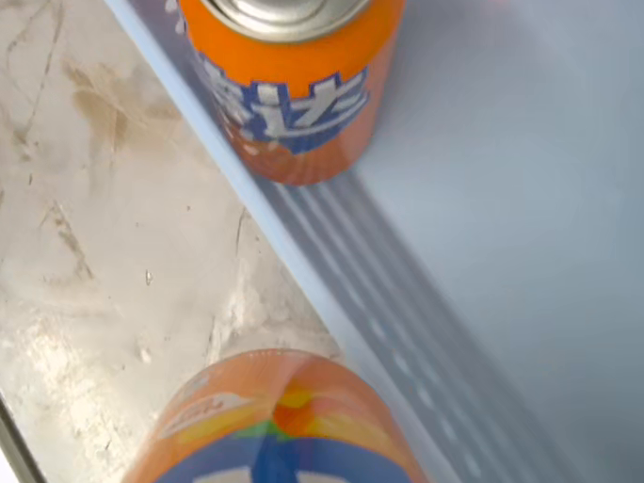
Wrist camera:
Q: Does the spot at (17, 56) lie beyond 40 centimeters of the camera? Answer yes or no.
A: no
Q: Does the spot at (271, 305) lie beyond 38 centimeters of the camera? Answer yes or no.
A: no
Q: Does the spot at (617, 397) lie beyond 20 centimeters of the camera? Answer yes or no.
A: yes
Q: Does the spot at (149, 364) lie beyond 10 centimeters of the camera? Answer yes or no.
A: yes
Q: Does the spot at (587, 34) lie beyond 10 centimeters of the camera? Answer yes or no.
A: yes
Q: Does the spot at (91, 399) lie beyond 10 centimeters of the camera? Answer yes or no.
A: yes
